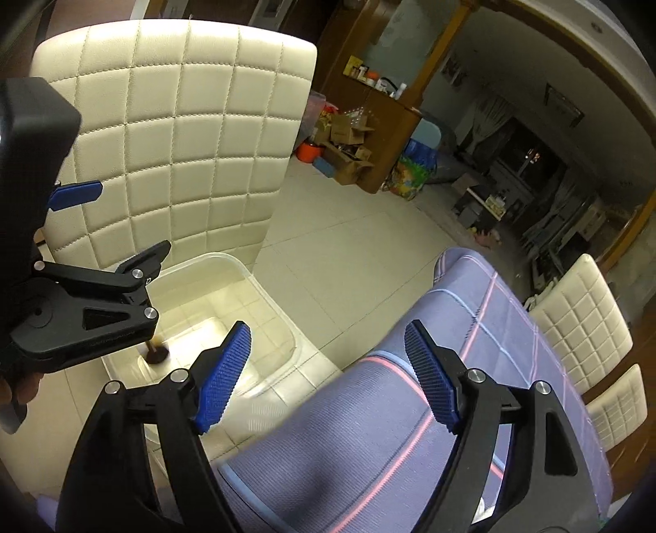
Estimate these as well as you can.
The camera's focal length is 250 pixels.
The camera's distance to point (502, 103) is greater than its distance to point (256, 187) by 3.2 m.
Measured from the camera, point (494, 209) is 2.6 m away.
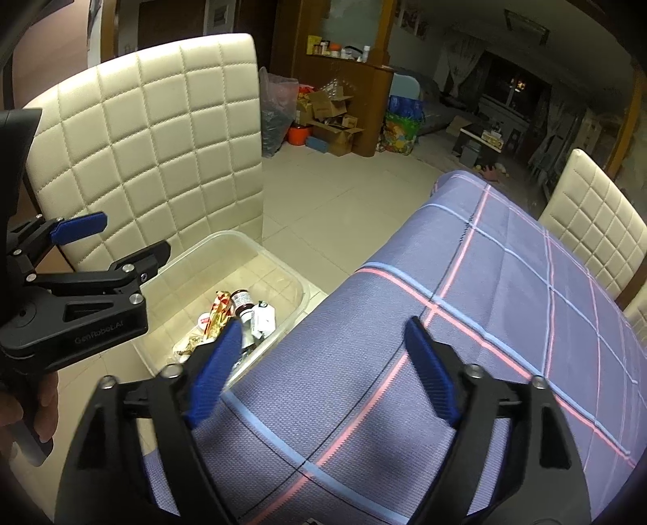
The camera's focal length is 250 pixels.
Measured from the camera, point (158, 303) is 0.4 m away.
